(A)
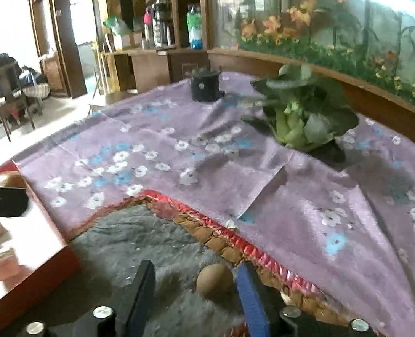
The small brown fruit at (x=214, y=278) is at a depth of 14.2 cm.
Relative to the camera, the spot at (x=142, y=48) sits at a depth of 155.9 cm.
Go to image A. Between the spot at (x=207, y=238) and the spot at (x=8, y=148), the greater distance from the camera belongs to the spot at (x=8, y=148).
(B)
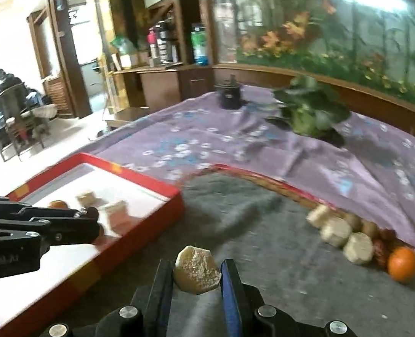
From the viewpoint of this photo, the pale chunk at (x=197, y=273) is 10.5 cm away.
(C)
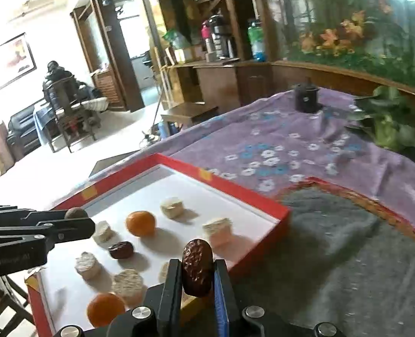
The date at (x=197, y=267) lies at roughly 10.8 cm from the camera.
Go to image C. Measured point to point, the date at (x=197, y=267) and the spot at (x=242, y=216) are 16.4 cm apart.
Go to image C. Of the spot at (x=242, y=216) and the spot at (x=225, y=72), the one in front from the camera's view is the spot at (x=242, y=216).
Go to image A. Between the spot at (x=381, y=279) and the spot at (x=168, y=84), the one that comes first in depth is the spot at (x=381, y=279).
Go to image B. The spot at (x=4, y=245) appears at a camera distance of 6.3 cm.
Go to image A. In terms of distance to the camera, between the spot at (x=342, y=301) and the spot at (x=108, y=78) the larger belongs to the spot at (x=108, y=78).
